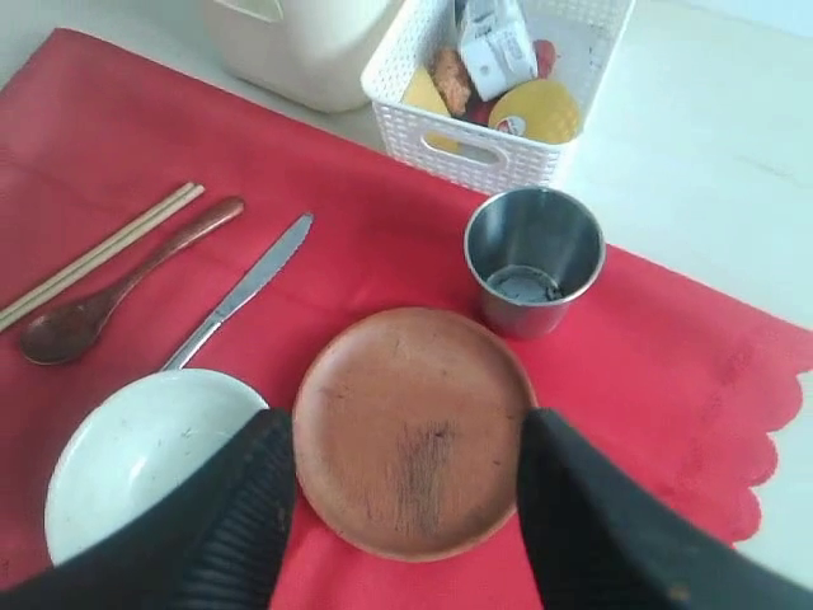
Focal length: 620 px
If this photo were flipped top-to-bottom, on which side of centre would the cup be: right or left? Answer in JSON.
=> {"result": "right"}
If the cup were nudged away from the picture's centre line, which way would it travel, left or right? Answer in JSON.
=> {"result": "right"}
